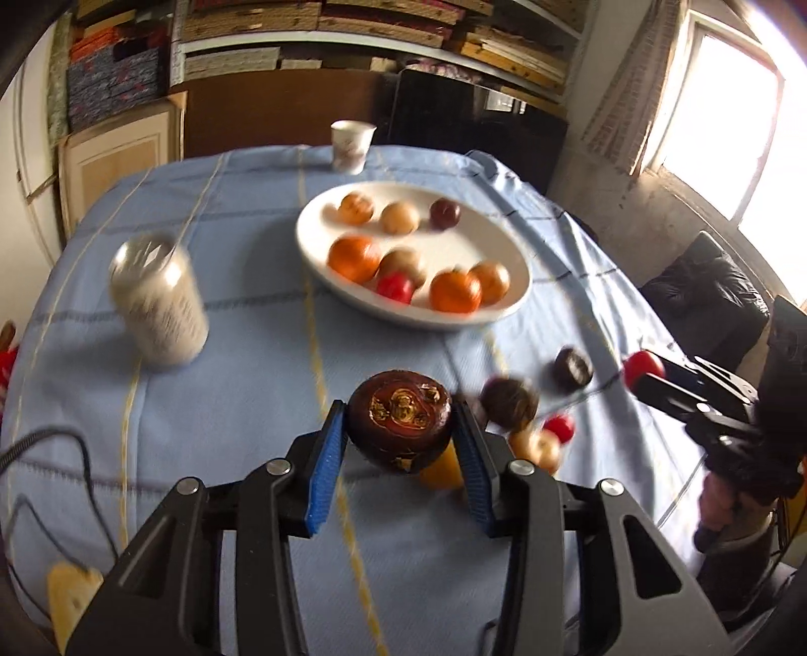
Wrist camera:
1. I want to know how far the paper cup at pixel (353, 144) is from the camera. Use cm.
43.2 cm from the camera.
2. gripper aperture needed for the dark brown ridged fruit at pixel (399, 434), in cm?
Around 4.0 cm, I'd say.
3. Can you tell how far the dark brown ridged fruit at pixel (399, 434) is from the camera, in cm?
I'd estimate 10.6 cm.
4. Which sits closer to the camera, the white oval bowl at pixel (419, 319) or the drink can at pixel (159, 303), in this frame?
The drink can is the nearer one.
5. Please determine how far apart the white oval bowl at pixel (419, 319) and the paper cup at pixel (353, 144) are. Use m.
It's about 0.365 m.
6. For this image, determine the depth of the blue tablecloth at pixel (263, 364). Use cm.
It's roughly 21.9 cm from the lens.
